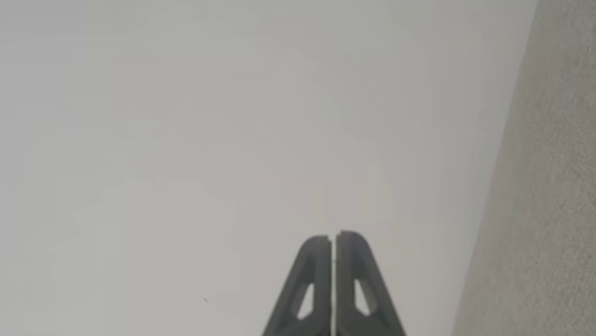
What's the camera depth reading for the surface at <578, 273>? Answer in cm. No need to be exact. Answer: 28 centimeters
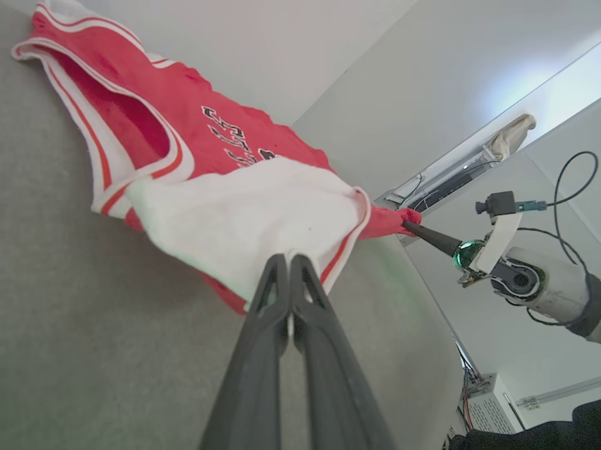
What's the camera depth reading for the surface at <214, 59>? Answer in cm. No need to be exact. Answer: 50 centimeters
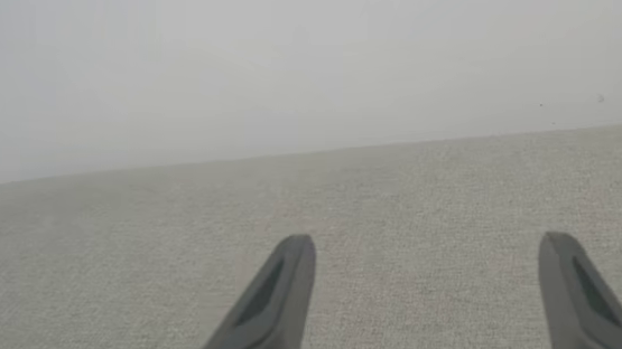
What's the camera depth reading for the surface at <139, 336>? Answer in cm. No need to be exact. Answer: 33 centimeters
